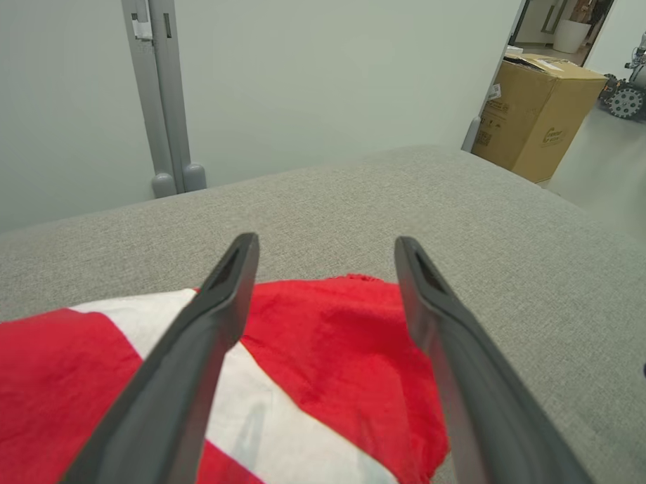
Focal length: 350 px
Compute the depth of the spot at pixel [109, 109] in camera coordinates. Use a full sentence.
The spot at pixel [109, 109] is at a depth of 48.9 cm.

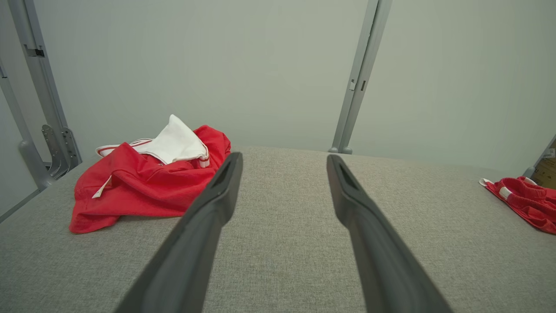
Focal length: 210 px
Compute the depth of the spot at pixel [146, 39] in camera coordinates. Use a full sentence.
The spot at pixel [146, 39] is at a depth of 53.1 cm.

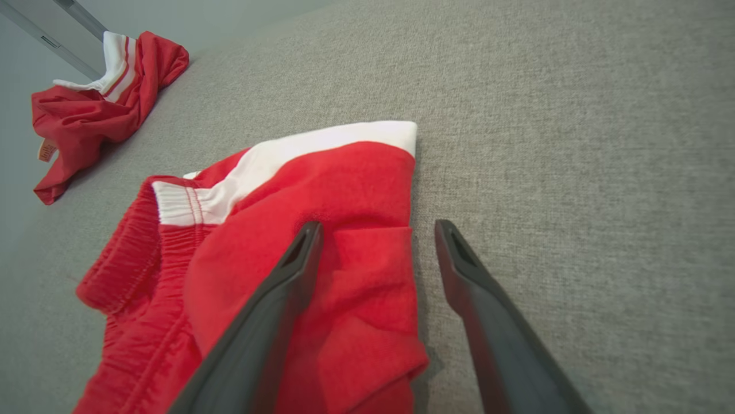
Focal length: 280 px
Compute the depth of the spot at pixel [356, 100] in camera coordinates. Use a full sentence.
The spot at pixel [356, 100] is at a depth of 17.9 cm.

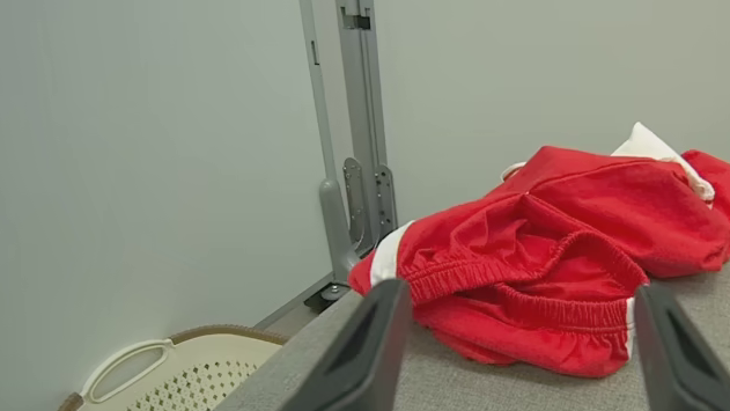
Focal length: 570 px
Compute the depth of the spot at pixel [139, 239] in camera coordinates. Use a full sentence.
The spot at pixel [139, 239] is at a depth of 70.5 cm.

